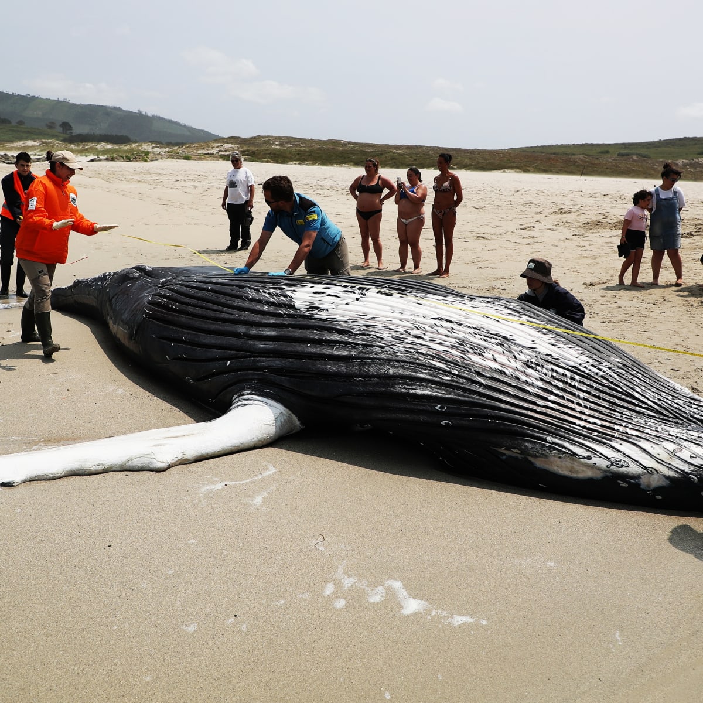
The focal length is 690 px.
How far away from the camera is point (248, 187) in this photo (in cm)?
1290

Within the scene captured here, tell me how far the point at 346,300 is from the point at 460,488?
5.71 feet

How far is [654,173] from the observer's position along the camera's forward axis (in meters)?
39.9

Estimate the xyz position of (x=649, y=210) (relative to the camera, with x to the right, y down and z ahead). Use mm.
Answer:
(4501, -2133, 10367)

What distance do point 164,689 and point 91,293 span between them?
5.58 m

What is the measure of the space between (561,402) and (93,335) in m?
4.85

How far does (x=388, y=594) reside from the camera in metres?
3.00

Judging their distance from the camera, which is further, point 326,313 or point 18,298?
point 18,298

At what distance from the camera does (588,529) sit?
3.58 metres

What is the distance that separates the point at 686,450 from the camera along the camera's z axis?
12.4ft

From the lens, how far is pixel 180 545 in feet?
10.7

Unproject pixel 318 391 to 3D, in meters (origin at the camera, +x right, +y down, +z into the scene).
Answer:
(-0.22, 0.26, 4.53)

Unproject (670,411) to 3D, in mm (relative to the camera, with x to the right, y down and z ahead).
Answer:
(1959, 369, 4223)

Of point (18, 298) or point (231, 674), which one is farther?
point (18, 298)

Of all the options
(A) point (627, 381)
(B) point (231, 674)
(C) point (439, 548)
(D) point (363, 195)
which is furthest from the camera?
(D) point (363, 195)

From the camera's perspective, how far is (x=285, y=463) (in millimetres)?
4172

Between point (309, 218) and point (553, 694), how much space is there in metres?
4.68

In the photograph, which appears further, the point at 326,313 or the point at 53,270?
the point at 53,270

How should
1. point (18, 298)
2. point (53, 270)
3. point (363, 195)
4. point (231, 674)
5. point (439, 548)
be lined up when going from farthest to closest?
point (363, 195)
point (18, 298)
point (53, 270)
point (439, 548)
point (231, 674)

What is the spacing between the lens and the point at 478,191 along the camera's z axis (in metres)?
22.1

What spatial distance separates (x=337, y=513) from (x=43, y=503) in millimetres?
1506

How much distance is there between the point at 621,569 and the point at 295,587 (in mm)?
1547

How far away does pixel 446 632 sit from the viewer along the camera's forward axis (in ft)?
9.12
